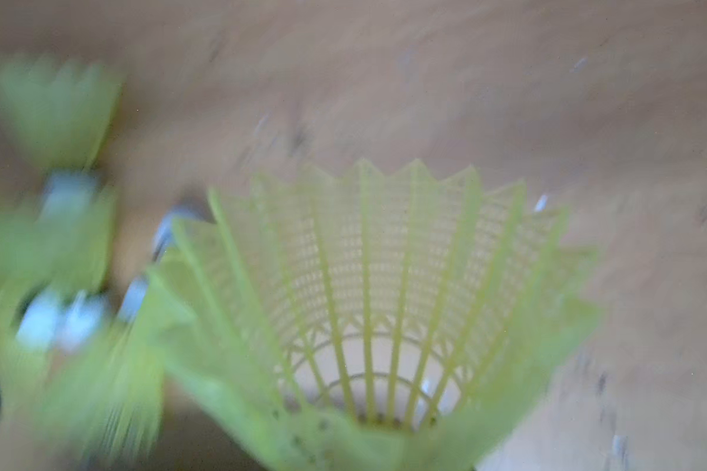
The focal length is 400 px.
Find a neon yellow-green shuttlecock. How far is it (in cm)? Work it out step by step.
Position in the image: (53, 99)
Opposite edges: (41, 169), (55, 60)
Size in pixels = √((55 - 41)² + (169 - 60)²) = 110 px
Real size ≈ 7.0 cm
Distance from the camera = focal length · real size / size in pixels = 400 · 7.0 / 110 = 25.5 cm
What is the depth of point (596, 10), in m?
0.211
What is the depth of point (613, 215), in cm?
20.4
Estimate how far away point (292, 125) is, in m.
0.237
